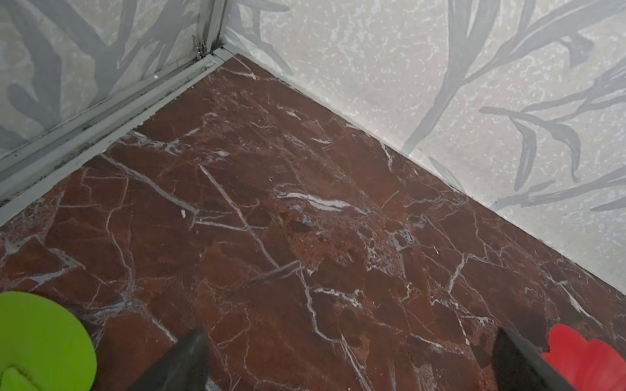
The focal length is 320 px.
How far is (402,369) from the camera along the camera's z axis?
33.4 cm

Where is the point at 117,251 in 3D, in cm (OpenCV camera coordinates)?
(-16.1, 4.2, 29.9)

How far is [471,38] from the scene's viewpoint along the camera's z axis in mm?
441

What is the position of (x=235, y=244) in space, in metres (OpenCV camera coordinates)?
(-0.075, 0.044, 0.342)

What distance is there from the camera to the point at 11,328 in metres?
0.239

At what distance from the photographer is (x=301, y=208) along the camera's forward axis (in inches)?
15.79

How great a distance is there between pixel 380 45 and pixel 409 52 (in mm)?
48

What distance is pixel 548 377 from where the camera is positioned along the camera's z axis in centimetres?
7.0

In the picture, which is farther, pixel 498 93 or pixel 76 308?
pixel 498 93

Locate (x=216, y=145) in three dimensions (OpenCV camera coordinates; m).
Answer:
(-0.114, -0.058, 0.404)

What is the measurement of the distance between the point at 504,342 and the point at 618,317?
2.234ft

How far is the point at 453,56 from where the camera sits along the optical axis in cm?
46.4

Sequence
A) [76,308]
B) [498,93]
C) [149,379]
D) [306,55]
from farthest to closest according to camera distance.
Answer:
[306,55] > [498,93] > [76,308] > [149,379]

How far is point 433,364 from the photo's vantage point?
0.350 meters

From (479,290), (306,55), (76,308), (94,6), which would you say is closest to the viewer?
(76,308)

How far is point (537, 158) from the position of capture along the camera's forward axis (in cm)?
51.7

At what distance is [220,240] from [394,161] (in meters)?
0.315

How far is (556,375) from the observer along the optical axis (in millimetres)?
71

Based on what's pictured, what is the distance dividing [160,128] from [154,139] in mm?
18

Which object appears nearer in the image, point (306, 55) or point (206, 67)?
point (206, 67)

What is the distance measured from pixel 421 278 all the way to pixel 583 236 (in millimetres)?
416

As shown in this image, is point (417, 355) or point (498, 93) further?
point (498, 93)

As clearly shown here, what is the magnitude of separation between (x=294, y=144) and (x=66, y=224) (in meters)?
0.256
